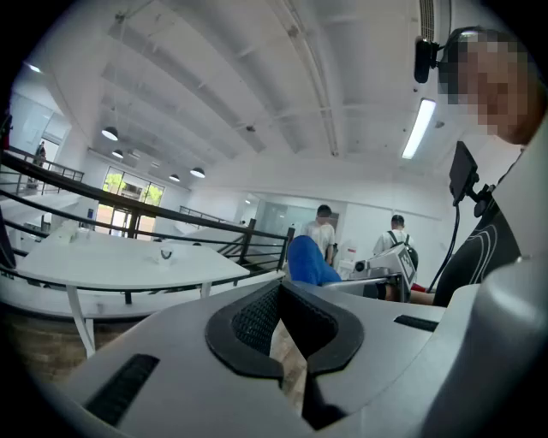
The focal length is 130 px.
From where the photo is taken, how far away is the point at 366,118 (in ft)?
6.320

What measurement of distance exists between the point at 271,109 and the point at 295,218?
3.928m

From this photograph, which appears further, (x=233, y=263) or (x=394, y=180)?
(x=394, y=180)

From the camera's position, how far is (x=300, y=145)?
363.4 centimetres

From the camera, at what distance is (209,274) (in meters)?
0.710

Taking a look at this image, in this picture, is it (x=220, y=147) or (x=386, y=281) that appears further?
(x=220, y=147)

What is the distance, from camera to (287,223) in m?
5.453

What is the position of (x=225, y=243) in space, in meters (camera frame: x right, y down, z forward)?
(-0.710, 0.341, 1.686)

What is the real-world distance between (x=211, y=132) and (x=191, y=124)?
0.723 meters

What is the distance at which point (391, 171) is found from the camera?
2560mm

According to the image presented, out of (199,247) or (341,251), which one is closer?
(199,247)

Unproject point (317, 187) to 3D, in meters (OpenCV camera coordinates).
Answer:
(1.072, -0.835, 3.376)

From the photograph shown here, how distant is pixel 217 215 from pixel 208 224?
420.9 cm

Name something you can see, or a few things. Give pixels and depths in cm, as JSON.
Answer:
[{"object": "mug", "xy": [165, 252], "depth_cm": 55.5}]

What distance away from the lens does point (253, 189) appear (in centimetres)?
430.8

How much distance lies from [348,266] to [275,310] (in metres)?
2.936

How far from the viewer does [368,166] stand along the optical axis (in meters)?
2.855

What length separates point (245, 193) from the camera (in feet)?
16.482
